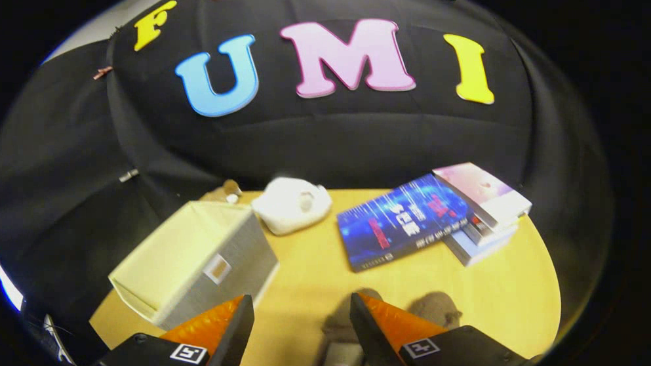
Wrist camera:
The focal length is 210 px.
Does the camera see the blue book at (404, 229) from a shorter distance than pixel (176, 135)?
Answer: Yes.
Which one is more distant from the lens: pixel (145, 103) or the round wooden table at (295, 275)?
Answer: Pixel (145, 103) is further.
Out of pixel (338, 94) and pixel (151, 178), which is closer in?
Answer: The nearer one is pixel (338, 94).
How far from the camera would you say pixel (415, 161) is? A rough figure will do.
Answer: 0.67 m or so.
